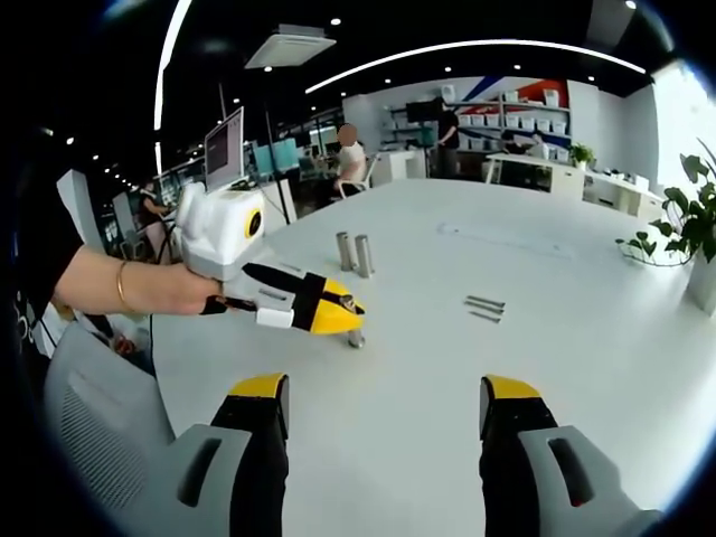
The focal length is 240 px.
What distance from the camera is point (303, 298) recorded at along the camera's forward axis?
204 millimetres

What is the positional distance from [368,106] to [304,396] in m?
6.818

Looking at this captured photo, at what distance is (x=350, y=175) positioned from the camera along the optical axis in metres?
2.402

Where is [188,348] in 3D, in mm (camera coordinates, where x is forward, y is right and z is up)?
(265, -281, -115)

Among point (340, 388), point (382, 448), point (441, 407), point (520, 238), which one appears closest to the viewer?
point (382, 448)

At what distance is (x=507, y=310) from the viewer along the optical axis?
0.867 ft

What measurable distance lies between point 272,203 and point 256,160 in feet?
1.493

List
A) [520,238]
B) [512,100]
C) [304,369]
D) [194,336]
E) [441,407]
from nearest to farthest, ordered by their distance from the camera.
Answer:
[441,407] < [304,369] < [194,336] < [520,238] < [512,100]

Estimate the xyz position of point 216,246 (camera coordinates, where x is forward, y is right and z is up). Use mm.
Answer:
(153, -121, 20)

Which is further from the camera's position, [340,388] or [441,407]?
[340,388]

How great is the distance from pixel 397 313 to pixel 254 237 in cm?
19.0

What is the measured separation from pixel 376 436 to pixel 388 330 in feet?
0.423

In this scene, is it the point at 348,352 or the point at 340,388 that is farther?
the point at 348,352

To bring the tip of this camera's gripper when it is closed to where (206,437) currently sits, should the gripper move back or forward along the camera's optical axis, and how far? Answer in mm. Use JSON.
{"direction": "back", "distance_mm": 79}

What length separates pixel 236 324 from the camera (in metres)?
0.307

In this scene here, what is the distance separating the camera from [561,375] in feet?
0.549

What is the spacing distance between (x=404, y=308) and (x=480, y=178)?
4776 millimetres

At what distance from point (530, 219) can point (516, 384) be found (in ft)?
1.915

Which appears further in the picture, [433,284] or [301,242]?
[301,242]

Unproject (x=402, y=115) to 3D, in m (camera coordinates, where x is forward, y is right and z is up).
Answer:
(4.989, 0.737, 3.966)

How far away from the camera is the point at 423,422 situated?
16.8 cm

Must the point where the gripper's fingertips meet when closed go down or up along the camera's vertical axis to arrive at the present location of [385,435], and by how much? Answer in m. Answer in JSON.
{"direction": "down", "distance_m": 0.073}

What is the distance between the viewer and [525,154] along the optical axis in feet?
12.115

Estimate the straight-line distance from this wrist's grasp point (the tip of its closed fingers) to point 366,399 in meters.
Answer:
0.089

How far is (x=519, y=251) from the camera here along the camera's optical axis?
15.11 inches

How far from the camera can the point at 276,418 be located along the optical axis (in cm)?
7.0

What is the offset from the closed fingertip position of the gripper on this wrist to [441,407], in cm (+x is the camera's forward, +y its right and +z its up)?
(5.2, 5.6, -5.6)
